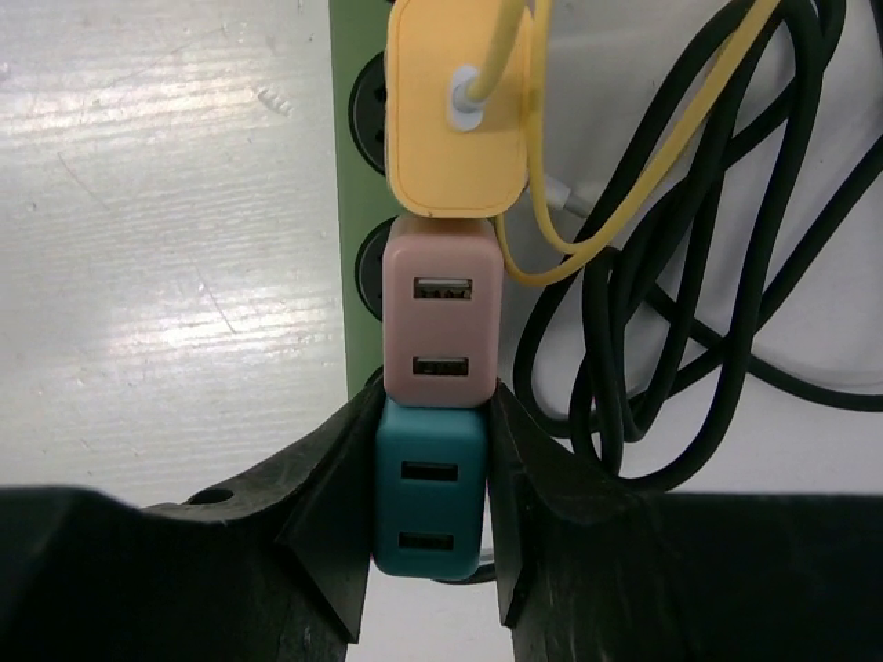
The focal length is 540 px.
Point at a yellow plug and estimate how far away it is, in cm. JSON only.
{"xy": [450, 127], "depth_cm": 10.3}
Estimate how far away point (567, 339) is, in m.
0.200
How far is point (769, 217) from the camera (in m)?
0.171
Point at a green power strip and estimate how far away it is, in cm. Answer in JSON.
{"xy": [356, 166], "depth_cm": 15.1}
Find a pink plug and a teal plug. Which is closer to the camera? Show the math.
Pink plug: pixel (442, 328), depth ≈ 11.7 cm
Teal plug: pixel (429, 490), depth ≈ 7.7 cm
Comparison: 7.7 < 11.7
Closer: teal plug
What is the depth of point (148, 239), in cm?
17.9
